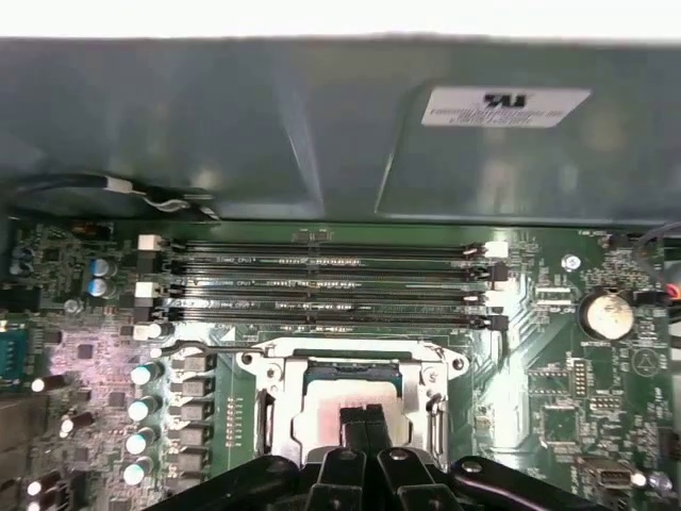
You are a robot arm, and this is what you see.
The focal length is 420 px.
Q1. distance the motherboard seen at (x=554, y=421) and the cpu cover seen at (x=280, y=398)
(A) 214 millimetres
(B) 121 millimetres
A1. (B)

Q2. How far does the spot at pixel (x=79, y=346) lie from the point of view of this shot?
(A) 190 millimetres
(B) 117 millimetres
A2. (A)

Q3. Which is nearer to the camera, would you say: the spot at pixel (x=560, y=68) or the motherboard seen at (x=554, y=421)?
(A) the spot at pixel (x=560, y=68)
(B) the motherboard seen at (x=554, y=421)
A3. (A)

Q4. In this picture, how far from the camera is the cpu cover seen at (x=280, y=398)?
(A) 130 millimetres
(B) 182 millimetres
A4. (B)

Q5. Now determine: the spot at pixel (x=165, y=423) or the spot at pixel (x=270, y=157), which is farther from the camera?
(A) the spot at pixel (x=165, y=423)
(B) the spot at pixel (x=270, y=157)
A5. (A)

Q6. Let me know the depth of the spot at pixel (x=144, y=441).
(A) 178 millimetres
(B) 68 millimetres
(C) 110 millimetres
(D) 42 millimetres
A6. (A)

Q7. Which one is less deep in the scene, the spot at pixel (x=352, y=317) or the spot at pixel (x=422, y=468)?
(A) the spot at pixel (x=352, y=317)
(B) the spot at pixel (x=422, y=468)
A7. (B)

